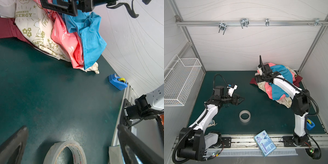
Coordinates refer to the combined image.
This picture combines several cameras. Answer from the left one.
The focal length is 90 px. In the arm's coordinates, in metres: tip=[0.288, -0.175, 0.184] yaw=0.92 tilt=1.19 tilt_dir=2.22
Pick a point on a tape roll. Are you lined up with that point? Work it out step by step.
Tape roll: at (66, 151)
Where the gripper would land if lowered straight down: (29, 145)
Offset right in the picture ≈ 0.099 m
Offset up in the picture ≈ -0.013 m
Picture right, in the arm's axes = (cos(yaw), sin(yaw)) = (cos(0.92), sin(0.92)) = (0.606, 0.796)
Picture up, in the arm's axes = (-sin(yaw), cos(yaw)) = (-0.796, 0.606)
Move = offset right × picture right + offset up × picture up = 0.099 × (0.606, 0.796) + (-0.013) × (-0.796, 0.606) = (0.070, 0.071) m
Goal = tip + move = (0.288, -0.175) + (0.070, 0.071) = (0.358, -0.104) m
Distance to move = √(0.070² + 0.071²) = 0.100 m
Lined up (within 0.02 m)? 0.100 ≥ 0.02, so no
